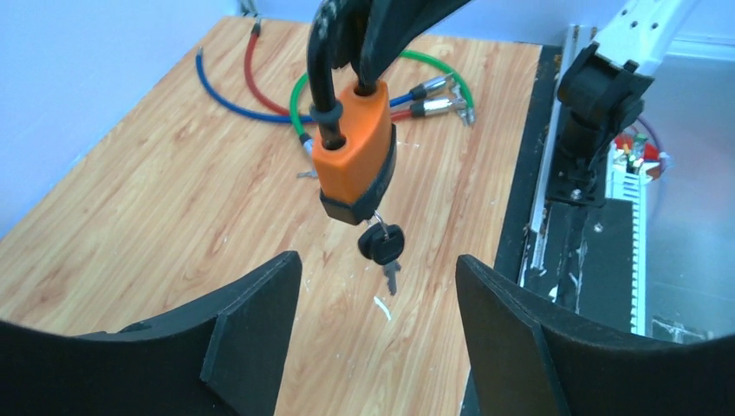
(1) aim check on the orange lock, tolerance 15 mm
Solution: no
